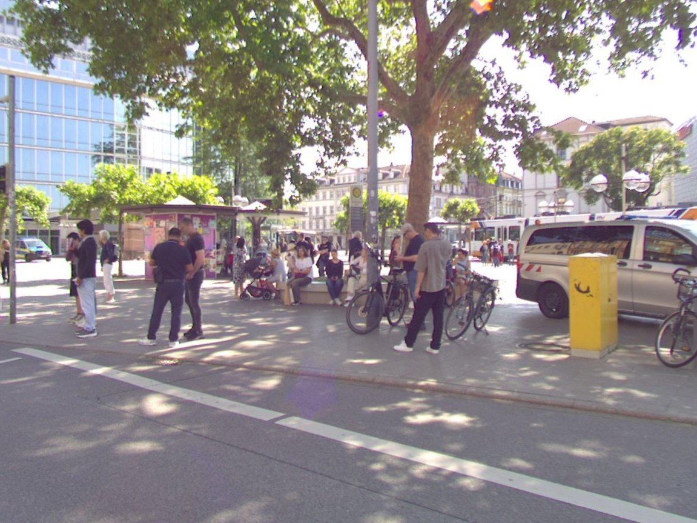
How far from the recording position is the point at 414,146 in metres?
16.0

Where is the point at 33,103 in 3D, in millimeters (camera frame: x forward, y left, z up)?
(70529, 38223, 18590)

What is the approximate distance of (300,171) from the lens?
14.3 meters

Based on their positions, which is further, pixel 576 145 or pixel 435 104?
pixel 435 104

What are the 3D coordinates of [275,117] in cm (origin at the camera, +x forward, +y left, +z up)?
(1371, 167, 321)

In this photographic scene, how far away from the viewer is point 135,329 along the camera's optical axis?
33.0 feet

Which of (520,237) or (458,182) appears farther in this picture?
(520,237)

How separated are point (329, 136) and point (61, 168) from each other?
66742 millimetres

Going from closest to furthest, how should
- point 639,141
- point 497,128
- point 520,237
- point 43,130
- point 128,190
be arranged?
point 497,128 → point 128,190 → point 520,237 → point 639,141 → point 43,130

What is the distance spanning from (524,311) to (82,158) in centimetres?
7462

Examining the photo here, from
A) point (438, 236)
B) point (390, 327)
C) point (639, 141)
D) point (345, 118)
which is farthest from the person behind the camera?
point (639, 141)

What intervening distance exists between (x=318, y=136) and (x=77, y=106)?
69.8 metres

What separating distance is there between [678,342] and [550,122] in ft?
22.9

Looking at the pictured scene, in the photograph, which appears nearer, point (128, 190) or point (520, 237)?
point (128, 190)

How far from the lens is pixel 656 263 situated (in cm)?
1019

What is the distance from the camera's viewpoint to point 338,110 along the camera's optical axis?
15276 millimetres

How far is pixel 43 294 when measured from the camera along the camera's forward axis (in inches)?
704

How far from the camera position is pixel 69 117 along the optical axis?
242 ft

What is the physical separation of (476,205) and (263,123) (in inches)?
2129

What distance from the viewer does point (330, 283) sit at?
14.1m

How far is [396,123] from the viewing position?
72.2 ft

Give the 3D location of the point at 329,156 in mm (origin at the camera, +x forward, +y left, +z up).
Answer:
(17081, 552, 2900)

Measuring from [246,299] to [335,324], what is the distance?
532 centimetres
